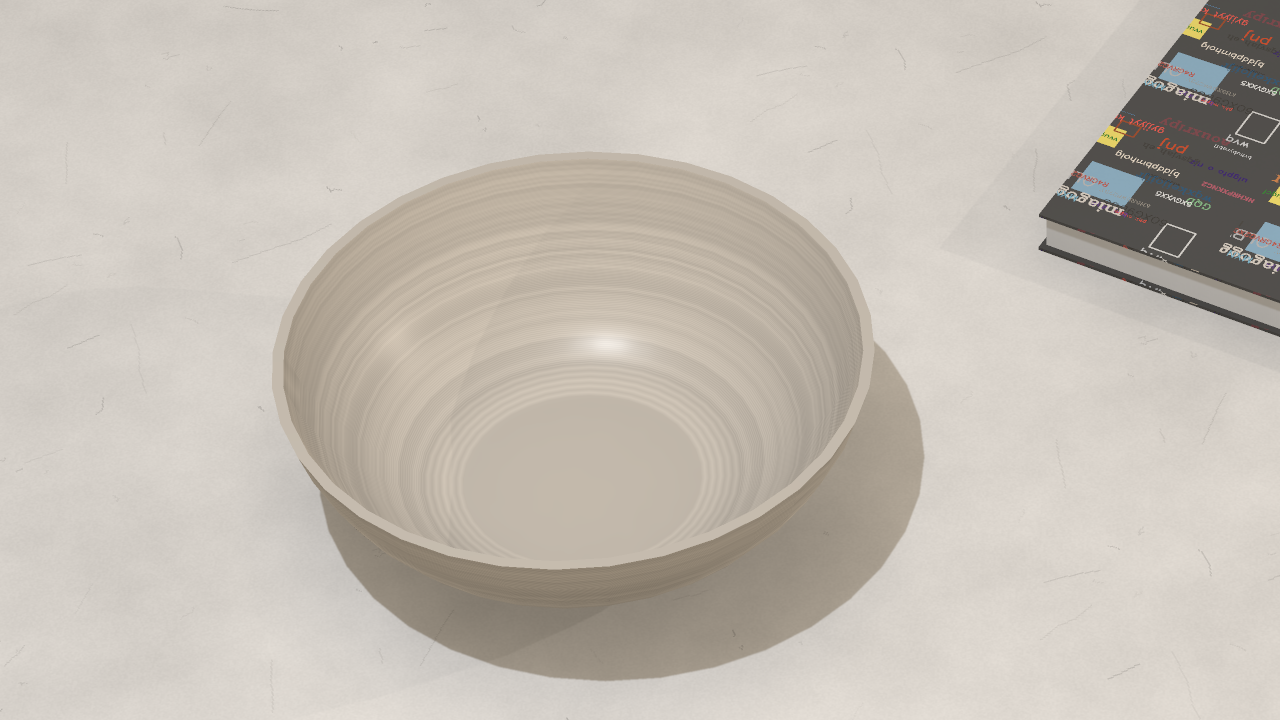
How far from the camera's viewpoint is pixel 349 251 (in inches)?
51.34

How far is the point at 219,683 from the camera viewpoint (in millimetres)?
1258

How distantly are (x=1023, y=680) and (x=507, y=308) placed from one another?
0.619 feet

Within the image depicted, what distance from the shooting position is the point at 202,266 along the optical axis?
137.6cm

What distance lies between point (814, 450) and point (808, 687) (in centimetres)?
6.7

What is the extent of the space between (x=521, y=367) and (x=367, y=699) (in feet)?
0.403

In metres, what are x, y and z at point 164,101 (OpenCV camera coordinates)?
(-0.142, -0.077, 1.430)

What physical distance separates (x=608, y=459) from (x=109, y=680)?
0.493ft

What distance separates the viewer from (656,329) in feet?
4.363

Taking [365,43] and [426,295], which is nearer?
[426,295]

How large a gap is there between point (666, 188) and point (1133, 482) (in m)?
0.152

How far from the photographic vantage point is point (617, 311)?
4.372 ft

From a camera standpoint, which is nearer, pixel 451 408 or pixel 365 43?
pixel 451 408

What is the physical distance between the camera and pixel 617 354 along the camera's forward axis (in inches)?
52.39

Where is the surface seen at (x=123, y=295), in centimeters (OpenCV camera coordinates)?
(-14.8, -1.8, 136.9)

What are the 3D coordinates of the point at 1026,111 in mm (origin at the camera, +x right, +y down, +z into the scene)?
(114, -73, 1408)

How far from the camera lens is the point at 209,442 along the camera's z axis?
1.324 metres

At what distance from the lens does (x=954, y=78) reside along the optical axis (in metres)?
1.421

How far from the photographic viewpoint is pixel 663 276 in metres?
1.329

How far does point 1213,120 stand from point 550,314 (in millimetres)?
204

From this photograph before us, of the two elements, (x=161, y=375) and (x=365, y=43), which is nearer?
(x=161, y=375)
